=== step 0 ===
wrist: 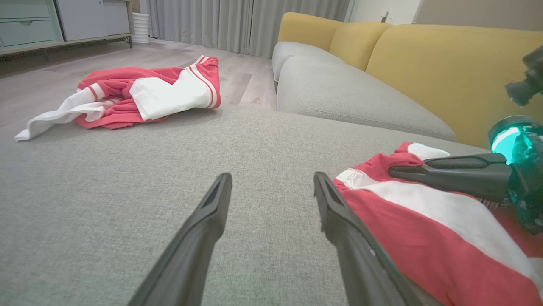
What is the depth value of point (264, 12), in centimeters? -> ~309.8 cm.
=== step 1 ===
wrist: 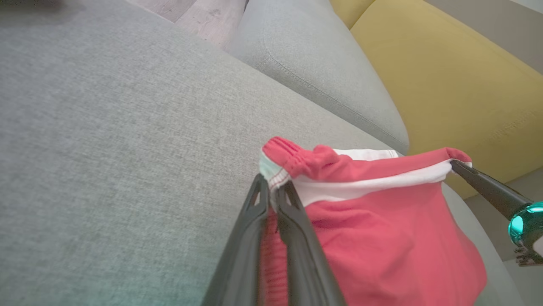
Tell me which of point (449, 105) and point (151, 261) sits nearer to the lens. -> Point (151, 261).
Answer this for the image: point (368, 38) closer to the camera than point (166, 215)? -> No.
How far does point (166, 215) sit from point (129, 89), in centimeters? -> ~9.2 cm.
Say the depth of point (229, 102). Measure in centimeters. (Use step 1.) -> ~18.6 cm.
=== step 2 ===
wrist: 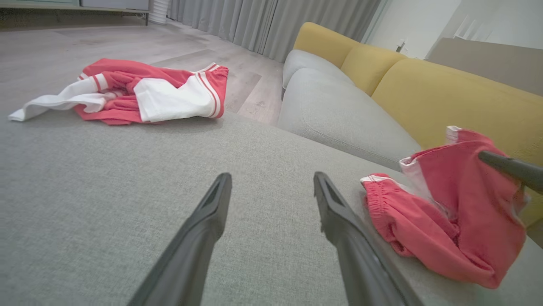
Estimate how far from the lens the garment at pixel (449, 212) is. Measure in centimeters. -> ~25.2 cm.
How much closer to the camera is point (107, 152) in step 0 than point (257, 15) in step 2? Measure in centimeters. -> 290.7 cm.
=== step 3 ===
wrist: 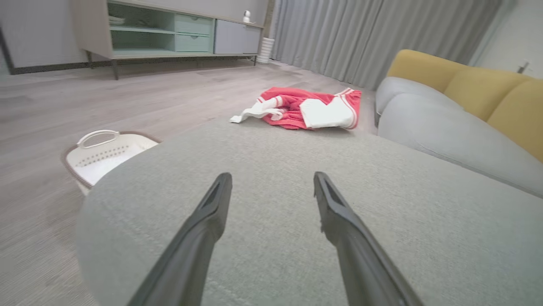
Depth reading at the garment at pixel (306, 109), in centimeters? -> ~41.4 cm.
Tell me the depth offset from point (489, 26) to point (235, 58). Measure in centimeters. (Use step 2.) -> ~111.5 cm.
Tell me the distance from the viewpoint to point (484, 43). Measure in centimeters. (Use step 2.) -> ~112.2 cm.
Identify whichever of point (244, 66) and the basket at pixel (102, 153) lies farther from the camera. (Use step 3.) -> Point (244, 66).
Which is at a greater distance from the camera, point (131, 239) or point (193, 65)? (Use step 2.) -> Point (193, 65).
